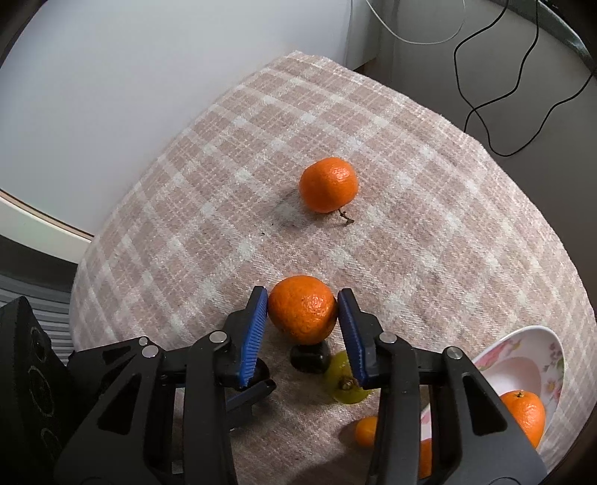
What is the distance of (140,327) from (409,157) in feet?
0.851

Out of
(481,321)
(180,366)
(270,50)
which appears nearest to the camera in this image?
(180,366)

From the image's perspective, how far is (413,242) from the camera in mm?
143

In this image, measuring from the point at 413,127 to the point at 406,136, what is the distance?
14 mm

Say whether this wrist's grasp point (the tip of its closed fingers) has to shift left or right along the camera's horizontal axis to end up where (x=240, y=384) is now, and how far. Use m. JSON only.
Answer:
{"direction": "left", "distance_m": 0.021}

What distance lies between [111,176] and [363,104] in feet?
0.895

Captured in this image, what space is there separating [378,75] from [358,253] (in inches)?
19.81

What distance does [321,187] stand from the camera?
5.21 inches

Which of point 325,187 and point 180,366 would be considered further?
point 325,187

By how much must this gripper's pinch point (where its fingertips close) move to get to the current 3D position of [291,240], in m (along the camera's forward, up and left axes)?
(0.025, 0.033, 0.006)

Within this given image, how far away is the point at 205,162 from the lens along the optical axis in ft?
0.604

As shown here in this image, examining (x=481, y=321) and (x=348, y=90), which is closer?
(x=481, y=321)

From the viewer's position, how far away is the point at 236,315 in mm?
93

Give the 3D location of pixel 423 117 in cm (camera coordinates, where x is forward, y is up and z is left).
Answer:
(17.1, 11.1, -11.5)

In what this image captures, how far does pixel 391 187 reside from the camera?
0.156 meters

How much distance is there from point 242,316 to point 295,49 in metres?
0.339

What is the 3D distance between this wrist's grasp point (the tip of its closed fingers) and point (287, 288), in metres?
0.019

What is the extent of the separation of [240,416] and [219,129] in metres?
0.229

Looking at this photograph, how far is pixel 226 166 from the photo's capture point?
7.05 inches

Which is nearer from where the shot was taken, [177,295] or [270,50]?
[177,295]

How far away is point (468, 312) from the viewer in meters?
0.123

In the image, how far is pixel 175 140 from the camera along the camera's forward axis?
0.204 metres

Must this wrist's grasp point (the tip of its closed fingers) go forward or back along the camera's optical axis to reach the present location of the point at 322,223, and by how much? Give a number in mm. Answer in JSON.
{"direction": "forward", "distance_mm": 26}

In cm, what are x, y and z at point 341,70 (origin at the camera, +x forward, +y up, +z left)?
(19.9, 17.8, -4.5)

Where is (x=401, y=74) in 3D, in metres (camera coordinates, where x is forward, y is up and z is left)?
(0.376, 0.353, -0.222)

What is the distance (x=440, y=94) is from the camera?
33.4 cm

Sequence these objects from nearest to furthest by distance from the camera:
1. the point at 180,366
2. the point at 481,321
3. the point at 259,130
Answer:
the point at 180,366 → the point at 481,321 → the point at 259,130
